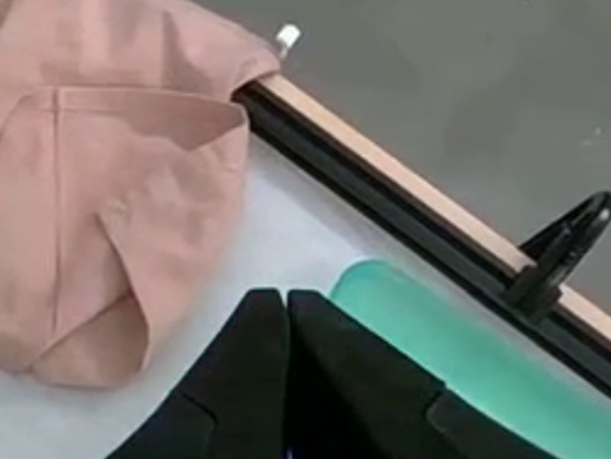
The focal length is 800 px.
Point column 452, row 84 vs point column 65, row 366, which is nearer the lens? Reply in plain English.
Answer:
Comparing point column 452, row 84 with point column 65, row 366, the nearer to the camera is point column 65, row 366.
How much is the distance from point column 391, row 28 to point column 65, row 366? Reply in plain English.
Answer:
A straight line from point column 391, row 28 to point column 65, row 366 would be 4.5 feet long.
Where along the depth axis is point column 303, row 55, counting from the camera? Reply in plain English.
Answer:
Point column 303, row 55 lies at roughly 5.1 feet from the camera.
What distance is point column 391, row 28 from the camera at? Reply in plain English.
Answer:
Point column 391, row 28 appears at a camera distance of 5.4 feet.
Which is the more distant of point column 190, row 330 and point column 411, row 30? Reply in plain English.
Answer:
For point column 190, row 330 versus point column 411, row 30, the deeper object is point column 411, row 30.
